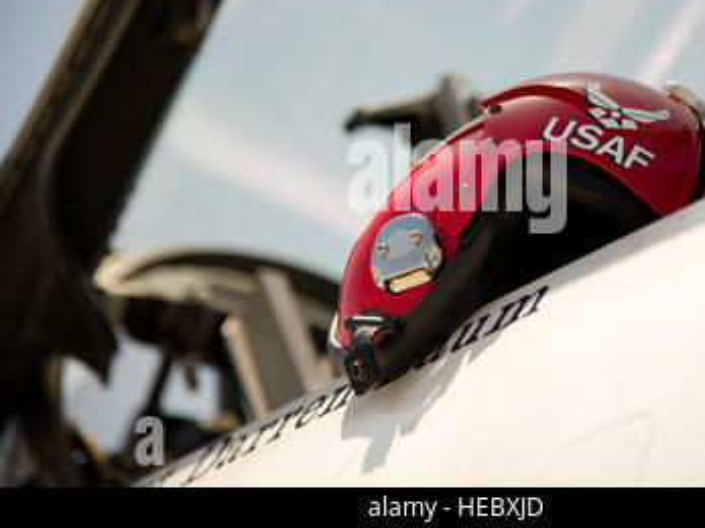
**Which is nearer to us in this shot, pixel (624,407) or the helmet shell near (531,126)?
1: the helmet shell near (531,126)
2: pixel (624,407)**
2

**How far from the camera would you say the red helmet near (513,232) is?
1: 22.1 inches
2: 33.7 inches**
2

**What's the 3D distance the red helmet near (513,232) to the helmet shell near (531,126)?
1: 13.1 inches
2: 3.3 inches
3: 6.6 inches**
2

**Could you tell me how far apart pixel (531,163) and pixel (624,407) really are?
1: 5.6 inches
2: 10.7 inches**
2

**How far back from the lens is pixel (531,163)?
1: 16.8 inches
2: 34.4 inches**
2

